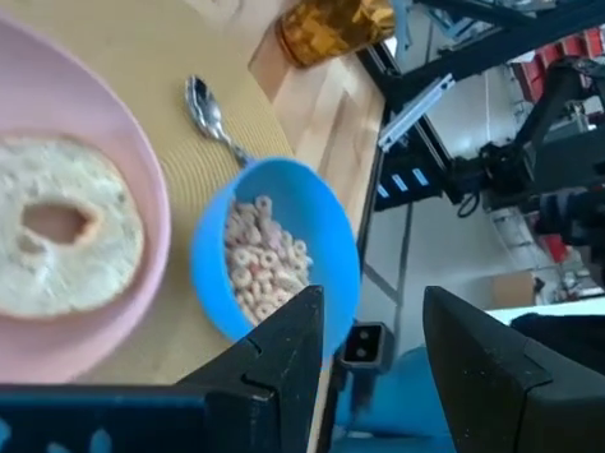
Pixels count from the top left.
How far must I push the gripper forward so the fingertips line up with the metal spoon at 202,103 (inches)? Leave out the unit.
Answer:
10.3
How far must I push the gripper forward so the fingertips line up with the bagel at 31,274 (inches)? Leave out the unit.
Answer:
3.5
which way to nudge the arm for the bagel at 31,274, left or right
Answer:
left
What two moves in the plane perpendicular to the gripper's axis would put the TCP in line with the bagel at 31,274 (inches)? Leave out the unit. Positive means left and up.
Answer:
[6.5, -1.3]
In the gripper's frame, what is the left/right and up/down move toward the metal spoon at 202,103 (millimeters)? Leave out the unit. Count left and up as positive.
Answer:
[128, 40]
